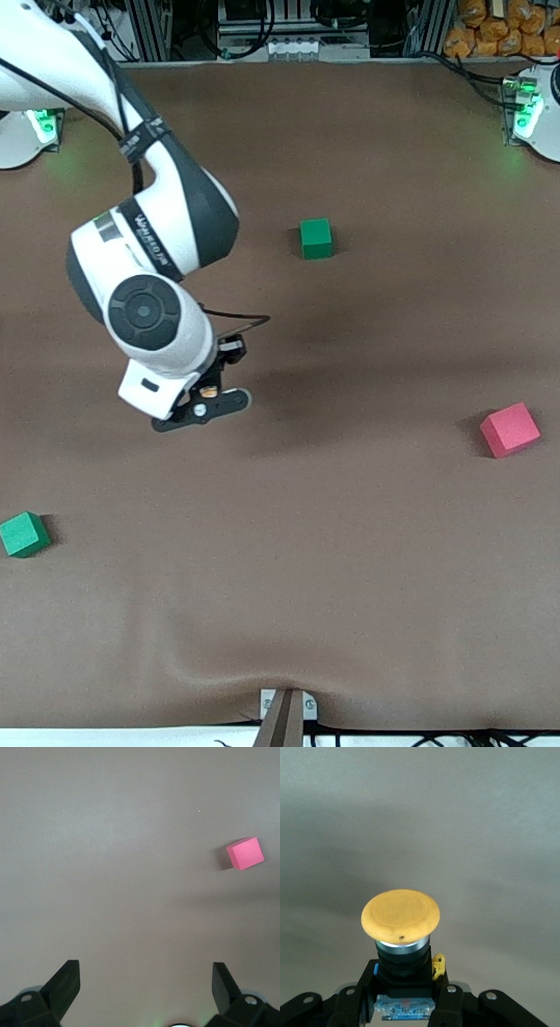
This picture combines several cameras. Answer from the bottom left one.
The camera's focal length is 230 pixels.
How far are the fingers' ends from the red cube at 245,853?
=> 444mm
